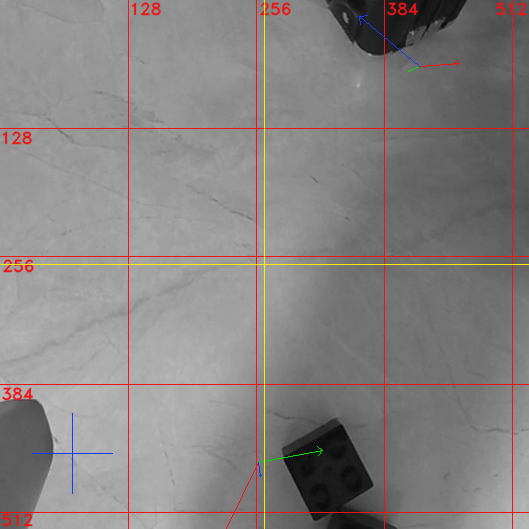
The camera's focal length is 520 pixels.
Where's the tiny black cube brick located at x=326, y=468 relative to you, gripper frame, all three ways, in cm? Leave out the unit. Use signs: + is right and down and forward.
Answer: (0.9, 13.1, 9.9)
